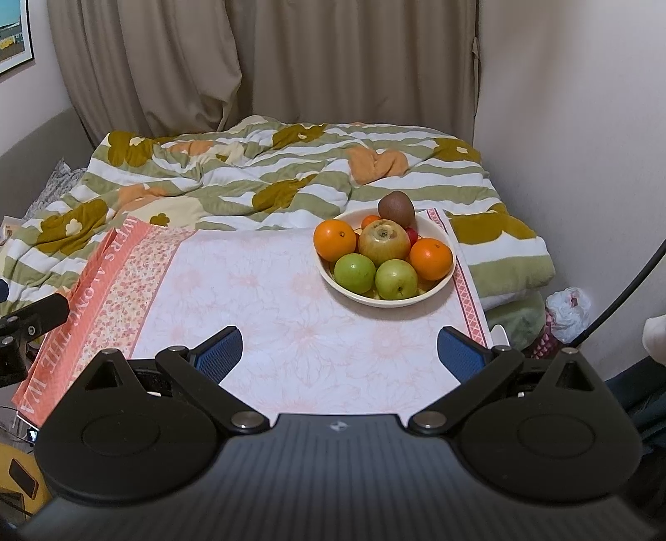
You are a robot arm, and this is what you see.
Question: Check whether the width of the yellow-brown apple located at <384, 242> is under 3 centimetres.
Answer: no

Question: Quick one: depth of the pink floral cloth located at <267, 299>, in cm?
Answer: Somewhere near 41.5 centimetres.

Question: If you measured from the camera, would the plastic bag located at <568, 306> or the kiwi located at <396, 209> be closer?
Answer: The kiwi, by the look of it.

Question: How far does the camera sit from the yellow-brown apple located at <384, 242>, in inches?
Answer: Roughly 15.8 inches from the viewpoint.

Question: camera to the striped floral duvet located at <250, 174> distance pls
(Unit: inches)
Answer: Looks like 39.3 inches.

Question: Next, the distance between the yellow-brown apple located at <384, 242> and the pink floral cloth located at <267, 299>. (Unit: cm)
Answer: Just about 17.5 centimetres.

